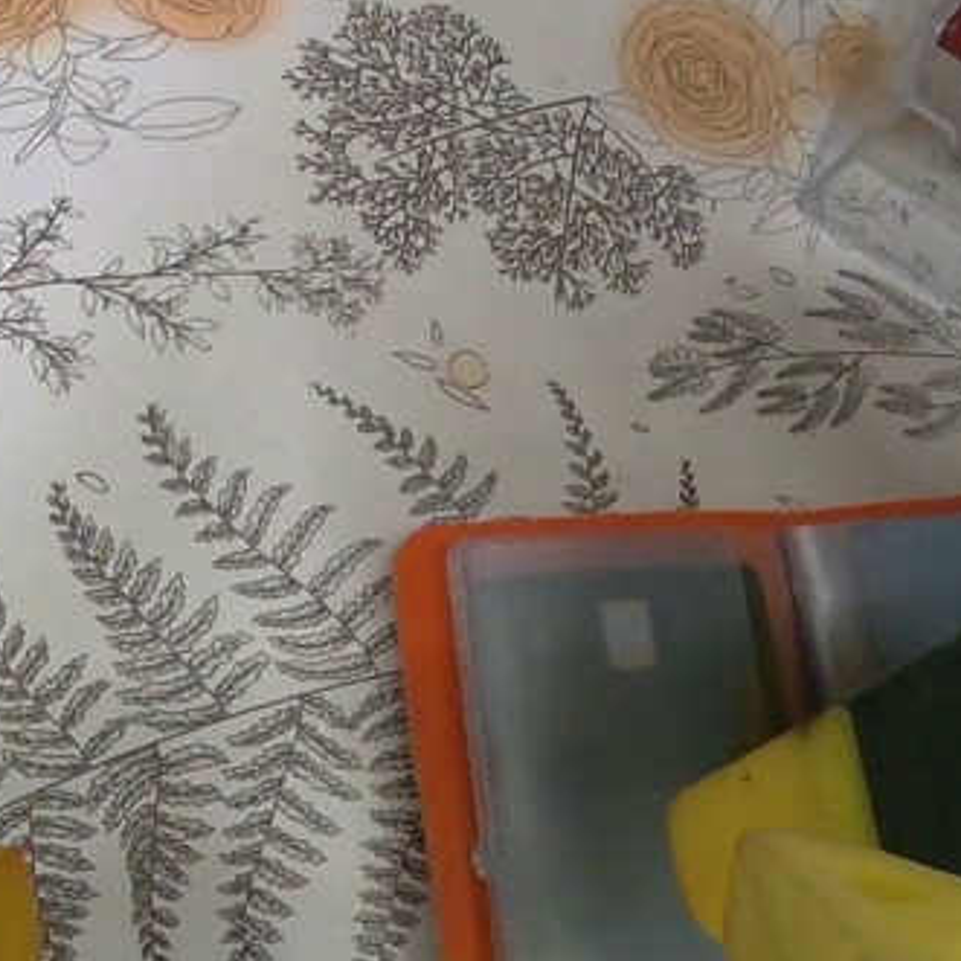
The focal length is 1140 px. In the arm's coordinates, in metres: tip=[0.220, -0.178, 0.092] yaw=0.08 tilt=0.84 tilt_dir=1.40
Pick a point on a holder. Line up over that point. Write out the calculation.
Holder: at (439, 799)
Spot straight below the gripper: (236, 895)
Error right in the image ≈ 0.030 m
Error up in the image ≈ 0.013 m
Image right, in the arm's axes = (cos(yaw), sin(yaw)) = (cos(0.08), sin(0.08)) = (0.997, 0.080)
Image up, in the arm's axes = (-sin(yaw), cos(yaw)) = (-0.080, 0.997)
Move = error right * image right + error up * image up = 0.030 * (0.997, 0.080) + 0.013 * (-0.080, 0.997) = (0.029, 0.015) m
Goal = tip + move = (0.220, -0.178) + (0.029, 0.015) = (0.249, -0.163) m
Length of the move = sqrt(0.029^2 + 0.015^2) = 0.033 m
Lined up before moving (within 0.02 m)? 0.033 >= 0.02, so no
